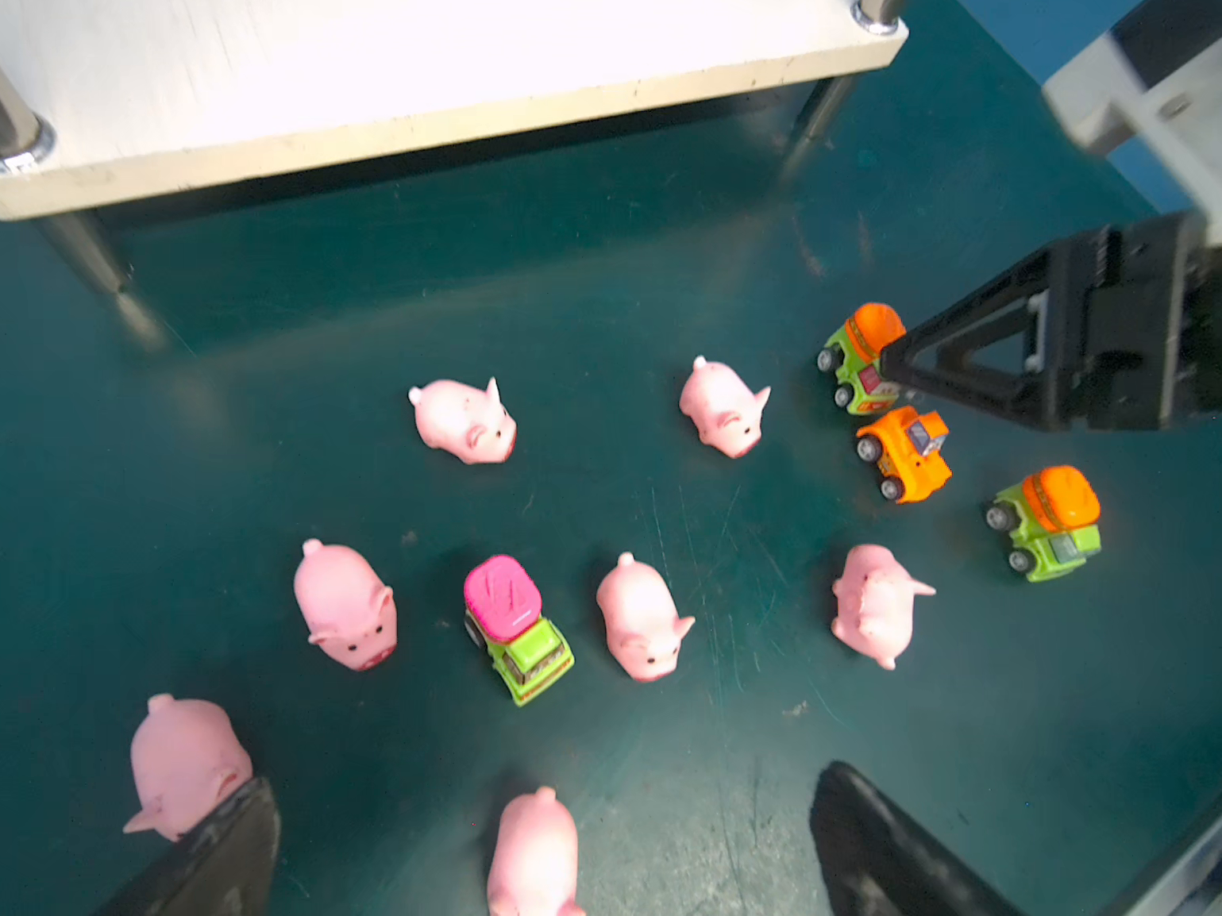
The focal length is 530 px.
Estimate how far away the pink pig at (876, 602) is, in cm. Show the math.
Physical size ~ 4.2 cm
Edges: (853, 648), (897, 562)
Size in pixels = sqrt((897 - 853)**2 + (648 - 562)**2) = 97 px
Depth = focal length * physical size / size in pixels = 530 * 4.2 / 97 = 22.9 cm
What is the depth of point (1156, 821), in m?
0.253
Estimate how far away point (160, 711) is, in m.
0.182
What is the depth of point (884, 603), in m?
0.238
